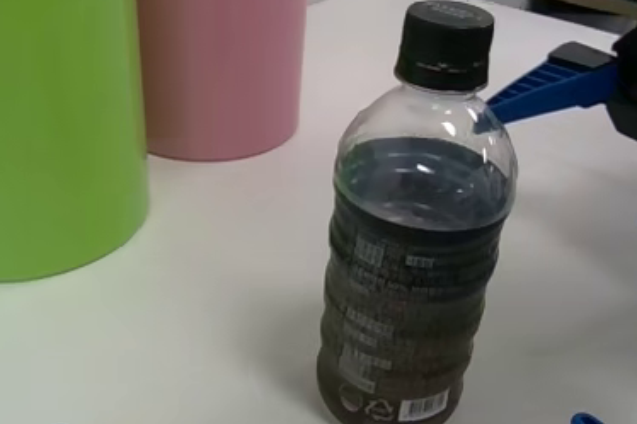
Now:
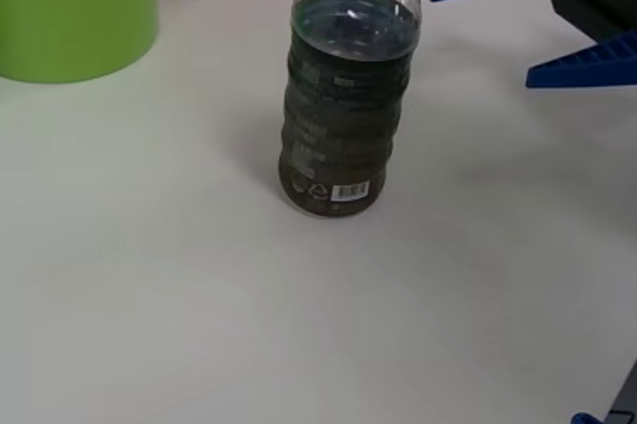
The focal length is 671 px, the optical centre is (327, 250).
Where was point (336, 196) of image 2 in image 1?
[405, 415]
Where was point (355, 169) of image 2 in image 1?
[431, 377]
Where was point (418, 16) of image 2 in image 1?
[508, 168]
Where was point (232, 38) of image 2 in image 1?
[238, 210]
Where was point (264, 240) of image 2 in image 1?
out of view
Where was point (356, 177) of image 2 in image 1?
[433, 388]
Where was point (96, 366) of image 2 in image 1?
out of view
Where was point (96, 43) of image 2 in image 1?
[71, 229]
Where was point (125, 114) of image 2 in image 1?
[108, 317]
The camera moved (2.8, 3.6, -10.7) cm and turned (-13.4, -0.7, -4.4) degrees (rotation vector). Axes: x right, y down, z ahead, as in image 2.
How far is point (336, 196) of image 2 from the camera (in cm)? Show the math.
Same point in image 1: (405, 415)
Lens distortion: small
Corrected for the turn = (405, 415) rotated by (13.4, 0.7, 4.4) degrees = (404, 261)
Parallax in x = 404 - 336 = 68 px
Pixels from centre = 404 - 327 = 77 px
Depth = (focal length × move right - pixels from centre × move ahead) / parallax = (671 × 2.8 - 77 × (-10.7)) / 68 = (1878.8 - (-823.9)) / 68 = 2702.7 / 68 = 39.7 cm
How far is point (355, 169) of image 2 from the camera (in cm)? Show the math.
Same point in image 1: (431, 377)
Lens distortion: small
Corrected for the turn = (431, 377) rotated by (13.4, 0.7, 4.4) degrees = (434, 227)
Parallax in x = 434 - 355 = 79 px
Pixels from centre = 434 - 327 = 107 px
Depth = (focal length × move right - pixels from centre × move ahead) / parallax = (671 × 2.8 - 107 × (-10.7)) / 79 = (1878.8 - (-1144.9)) / 79 = 3023.7 / 79 = 38.3 cm
